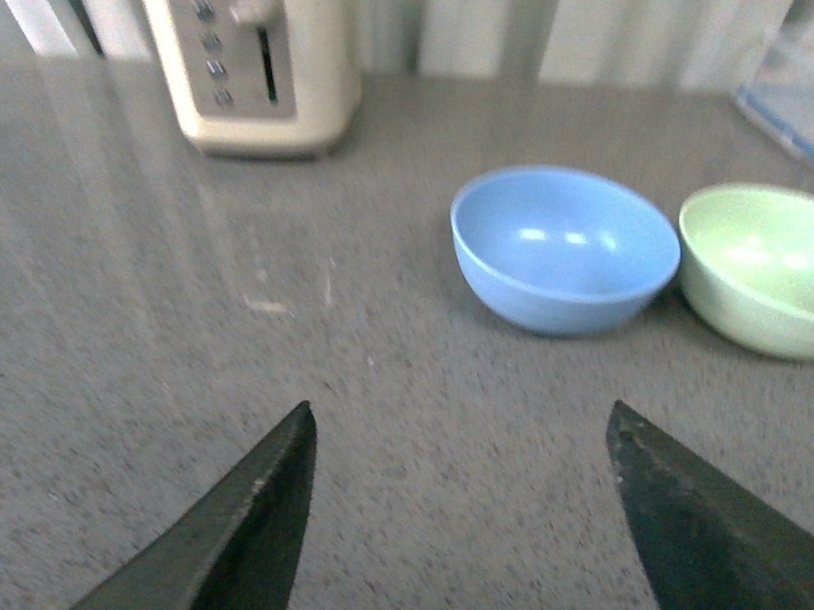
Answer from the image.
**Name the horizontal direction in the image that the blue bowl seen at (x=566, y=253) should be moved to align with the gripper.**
Left

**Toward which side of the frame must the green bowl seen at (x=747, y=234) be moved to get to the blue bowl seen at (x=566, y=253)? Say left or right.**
Left

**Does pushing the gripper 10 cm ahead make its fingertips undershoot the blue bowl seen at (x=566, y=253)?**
Yes

